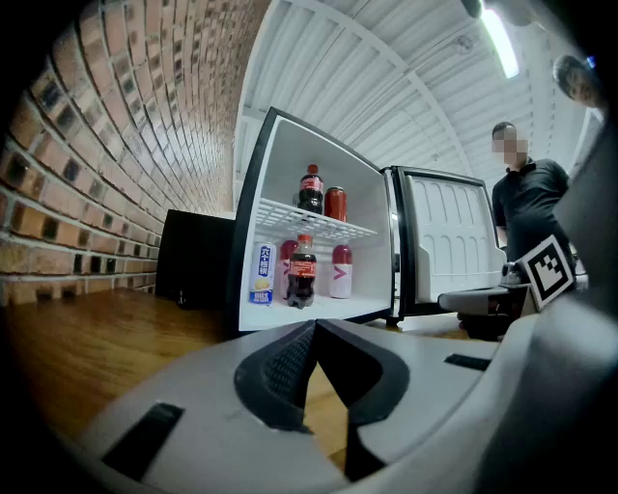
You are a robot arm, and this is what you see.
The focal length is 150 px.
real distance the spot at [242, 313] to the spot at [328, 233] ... 33.1 cm
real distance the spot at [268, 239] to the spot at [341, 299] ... 27.9 cm
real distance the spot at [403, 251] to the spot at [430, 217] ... 14.7 cm
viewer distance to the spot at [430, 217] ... 36.3 cm
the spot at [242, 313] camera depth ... 18.5 cm
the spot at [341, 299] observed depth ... 41.4 cm
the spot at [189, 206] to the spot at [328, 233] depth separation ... 38.9 cm
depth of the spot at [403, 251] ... 35.9 cm
